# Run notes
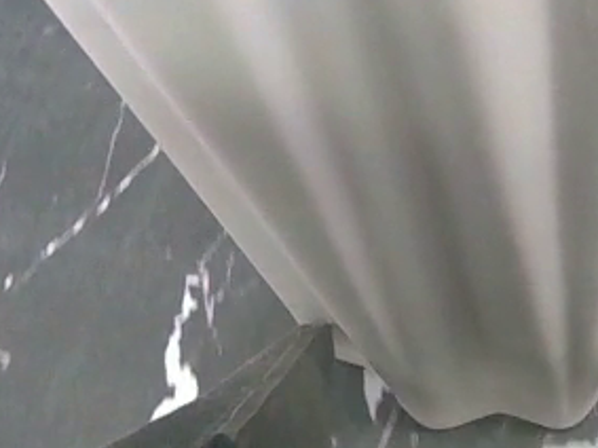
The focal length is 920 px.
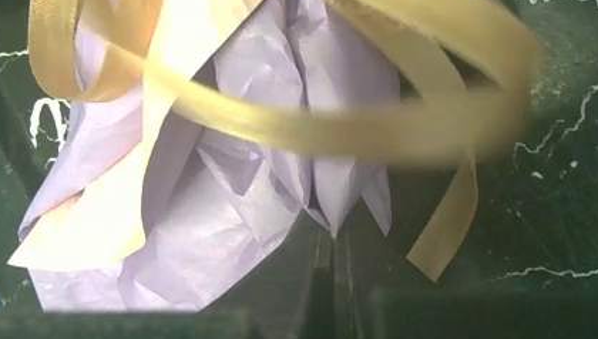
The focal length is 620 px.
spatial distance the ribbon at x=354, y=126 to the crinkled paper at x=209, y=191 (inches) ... 1.8
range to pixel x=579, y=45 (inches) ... 5.3
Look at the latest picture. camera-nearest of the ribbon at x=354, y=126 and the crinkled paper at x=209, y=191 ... ribbon
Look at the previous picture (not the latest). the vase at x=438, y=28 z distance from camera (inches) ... 3.7
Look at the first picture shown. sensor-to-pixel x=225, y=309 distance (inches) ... 7.3
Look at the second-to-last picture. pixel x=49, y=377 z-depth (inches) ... 7.5
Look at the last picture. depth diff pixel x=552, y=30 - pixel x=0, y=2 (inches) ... -5.0
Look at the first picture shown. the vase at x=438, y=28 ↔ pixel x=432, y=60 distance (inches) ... 0.2
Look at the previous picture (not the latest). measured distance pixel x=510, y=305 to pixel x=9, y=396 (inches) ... 4.1
